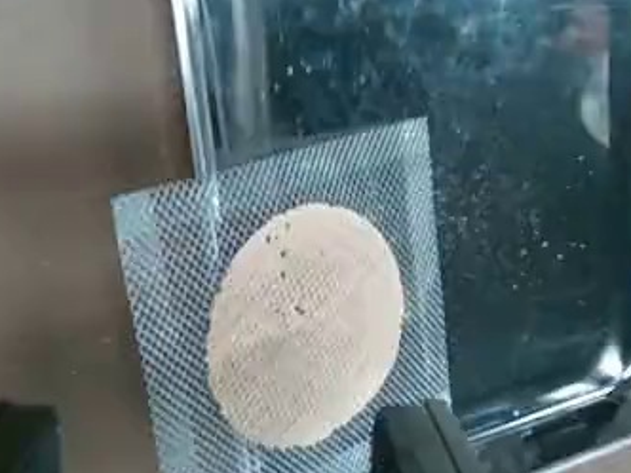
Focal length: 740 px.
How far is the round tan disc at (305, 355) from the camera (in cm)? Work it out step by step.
True span ≈ 8.4 cm
Edges: (305, 204), (305, 447)
Apparent span = 447 - 204 = 243 px
Depth = focal length · true span / apparent span = 740 · 8.4 / 243 = 25.6 cm
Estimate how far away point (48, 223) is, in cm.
22.7
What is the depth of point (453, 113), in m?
0.270
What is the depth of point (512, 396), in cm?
30.3
